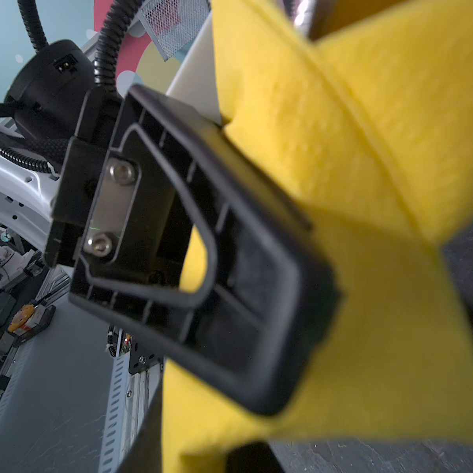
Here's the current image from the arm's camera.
<question>Which horizontal and vertical shift centers the end effector on the yellow napkin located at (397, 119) in centimeters?</question>
<answer>Right 3.3 centimeters and up 8.3 centimeters</answer>
